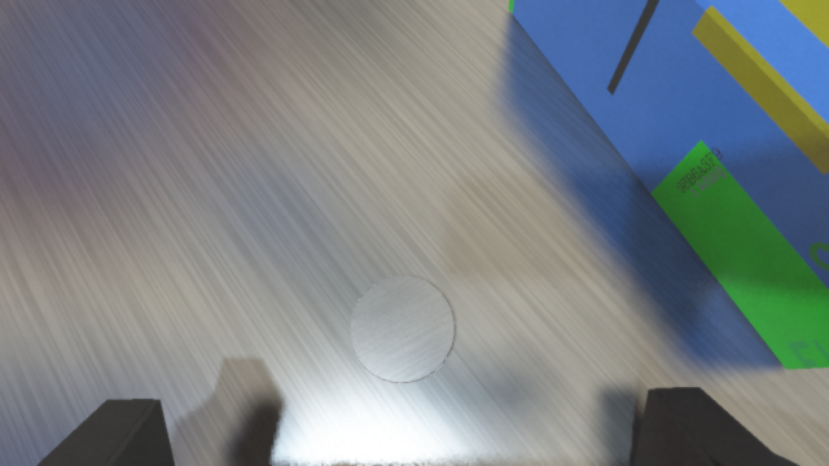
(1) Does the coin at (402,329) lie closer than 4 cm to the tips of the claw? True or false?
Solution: true
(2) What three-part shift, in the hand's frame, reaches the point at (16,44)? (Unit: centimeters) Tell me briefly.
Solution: You'd move 12.6 cm to the left, 7.3 cm up and 9.8 cm forward.
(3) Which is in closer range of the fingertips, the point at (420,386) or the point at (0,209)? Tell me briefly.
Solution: That's the point at (420,386).
